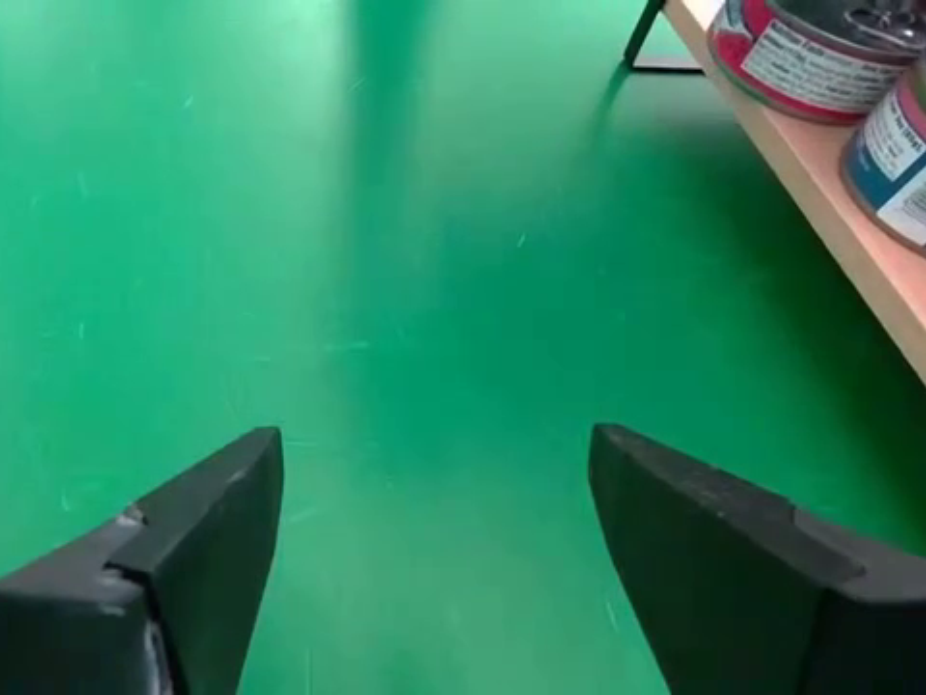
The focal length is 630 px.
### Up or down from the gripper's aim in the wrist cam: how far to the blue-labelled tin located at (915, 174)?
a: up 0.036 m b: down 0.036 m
a

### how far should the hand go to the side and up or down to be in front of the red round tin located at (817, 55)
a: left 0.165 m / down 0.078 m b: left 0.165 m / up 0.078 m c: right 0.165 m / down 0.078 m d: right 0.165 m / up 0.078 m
d

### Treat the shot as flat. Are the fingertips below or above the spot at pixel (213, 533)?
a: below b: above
b

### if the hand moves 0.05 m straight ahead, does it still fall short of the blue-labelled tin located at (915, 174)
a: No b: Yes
b

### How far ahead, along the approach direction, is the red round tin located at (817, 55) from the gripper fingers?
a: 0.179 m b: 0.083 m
a

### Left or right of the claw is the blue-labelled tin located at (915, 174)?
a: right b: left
a

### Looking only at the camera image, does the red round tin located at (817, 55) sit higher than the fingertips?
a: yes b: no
a

